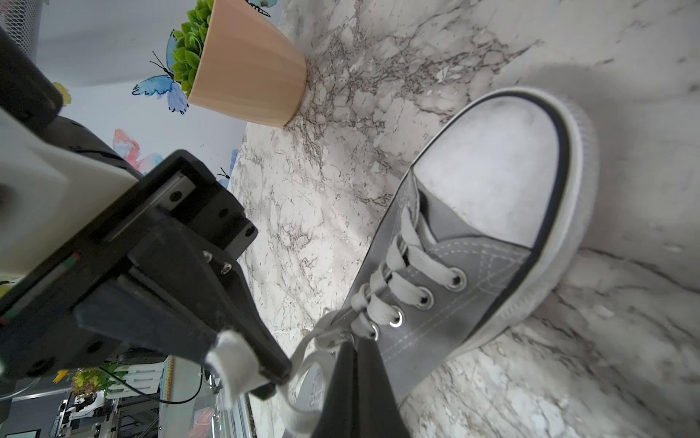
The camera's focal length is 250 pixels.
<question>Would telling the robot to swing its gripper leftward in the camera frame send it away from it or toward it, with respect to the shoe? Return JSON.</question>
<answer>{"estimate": "away from it"}</answer>
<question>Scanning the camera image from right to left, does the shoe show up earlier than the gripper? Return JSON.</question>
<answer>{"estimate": "yes"}</answer>
